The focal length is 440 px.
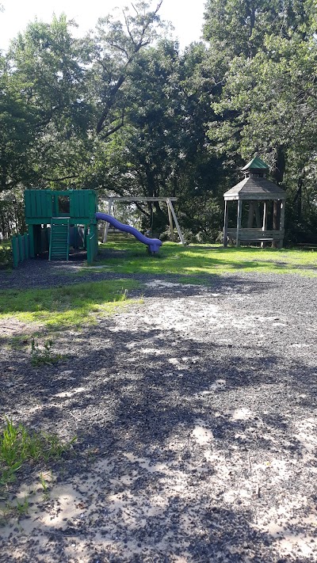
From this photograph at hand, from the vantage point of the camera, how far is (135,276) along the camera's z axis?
10.7m

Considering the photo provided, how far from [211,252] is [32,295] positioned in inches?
408

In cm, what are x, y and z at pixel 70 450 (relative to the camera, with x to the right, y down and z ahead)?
(-59, 112, 295)

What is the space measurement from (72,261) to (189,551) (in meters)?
12.4

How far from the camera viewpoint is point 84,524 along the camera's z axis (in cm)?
227

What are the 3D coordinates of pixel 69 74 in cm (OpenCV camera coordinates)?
(-419, -972, 2091)

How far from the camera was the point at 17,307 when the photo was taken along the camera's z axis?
7184 millimetres

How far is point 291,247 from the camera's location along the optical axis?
21.1 metres

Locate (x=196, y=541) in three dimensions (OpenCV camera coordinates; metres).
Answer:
(0.19, 1.26, 2.15)

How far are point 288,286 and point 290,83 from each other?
888cm

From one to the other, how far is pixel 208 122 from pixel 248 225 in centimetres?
586

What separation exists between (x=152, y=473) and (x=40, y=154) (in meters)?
19.8

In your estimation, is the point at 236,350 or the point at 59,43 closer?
the point at 236,350

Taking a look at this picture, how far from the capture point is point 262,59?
56.1 feet

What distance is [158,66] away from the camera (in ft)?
78.5

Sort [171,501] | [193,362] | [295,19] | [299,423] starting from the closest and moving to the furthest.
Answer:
[171,501], [299,423], [193,362], [295,19]

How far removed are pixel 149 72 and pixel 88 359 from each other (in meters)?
22.7

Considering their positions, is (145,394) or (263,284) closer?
(145,394)

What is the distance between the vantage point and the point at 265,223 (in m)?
21.8

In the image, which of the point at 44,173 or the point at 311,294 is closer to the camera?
the point at 311,294

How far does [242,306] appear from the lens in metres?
7.30

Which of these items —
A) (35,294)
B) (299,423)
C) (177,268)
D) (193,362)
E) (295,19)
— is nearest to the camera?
(299,423)

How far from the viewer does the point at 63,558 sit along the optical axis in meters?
2.05
